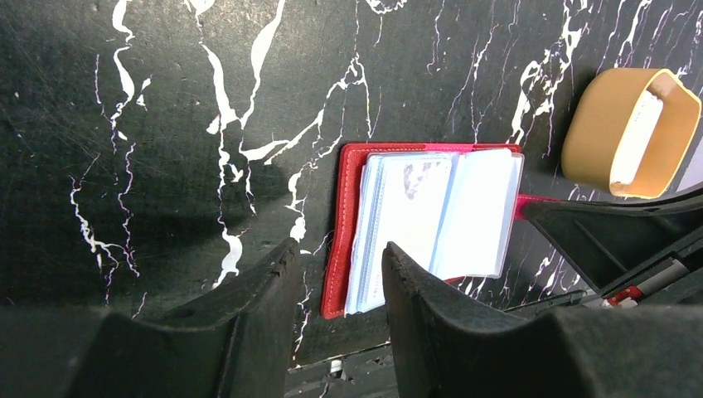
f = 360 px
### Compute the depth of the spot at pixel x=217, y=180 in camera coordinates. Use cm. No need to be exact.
15 cm

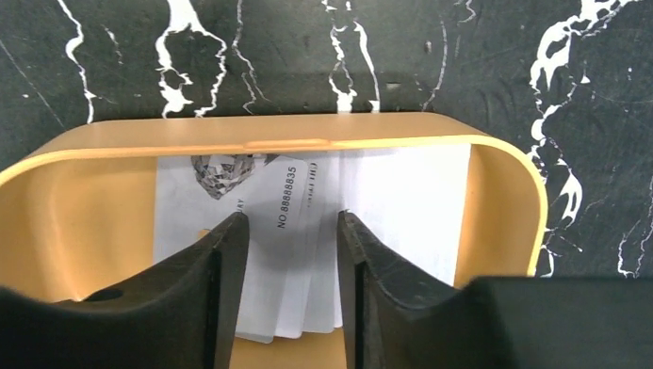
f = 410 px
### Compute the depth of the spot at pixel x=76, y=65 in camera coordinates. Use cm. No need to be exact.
14 cm

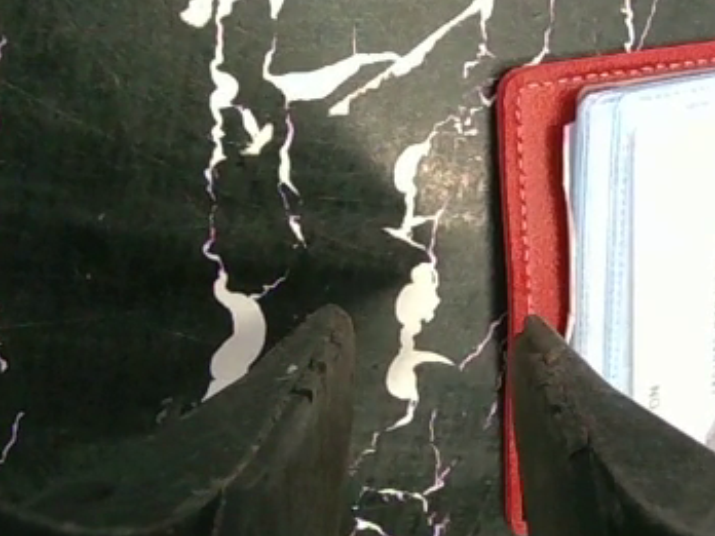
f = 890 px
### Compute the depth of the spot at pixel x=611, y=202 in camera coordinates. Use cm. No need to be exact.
16 cm

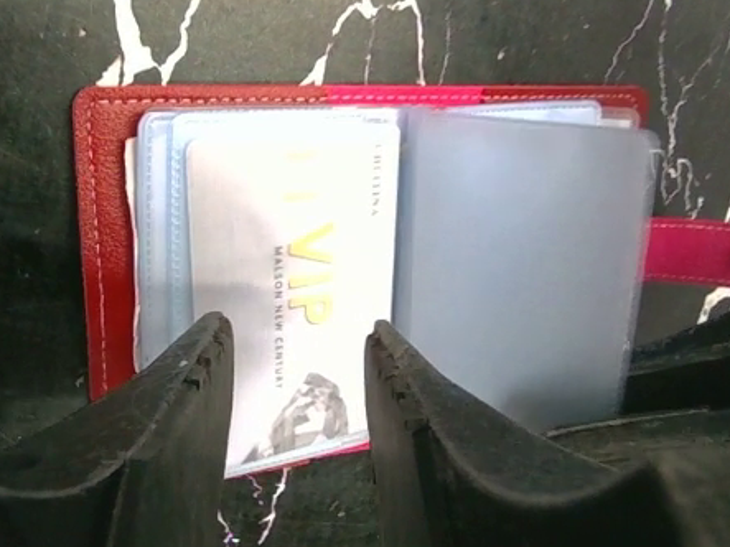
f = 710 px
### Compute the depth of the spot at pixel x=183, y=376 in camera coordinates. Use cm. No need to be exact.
11 cm

